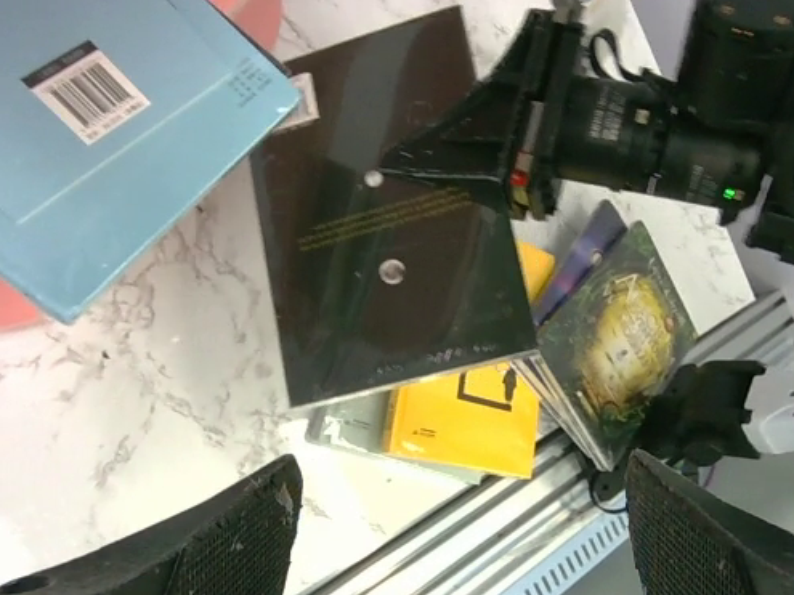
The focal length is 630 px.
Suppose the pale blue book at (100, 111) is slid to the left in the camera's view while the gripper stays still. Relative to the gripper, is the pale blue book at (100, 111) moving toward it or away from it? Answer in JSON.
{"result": "away from it"}
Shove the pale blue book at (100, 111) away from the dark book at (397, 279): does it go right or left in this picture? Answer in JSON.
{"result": "left"}
